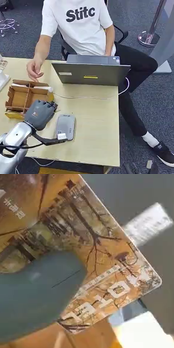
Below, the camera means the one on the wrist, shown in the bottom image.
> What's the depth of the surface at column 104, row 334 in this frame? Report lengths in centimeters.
25.7 cm
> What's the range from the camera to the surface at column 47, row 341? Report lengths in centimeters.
26.2 cm
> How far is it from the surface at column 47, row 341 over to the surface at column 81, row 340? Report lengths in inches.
2.4 in
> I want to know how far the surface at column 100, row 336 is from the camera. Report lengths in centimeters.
24.9 cm
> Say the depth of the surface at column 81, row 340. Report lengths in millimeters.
216 mm
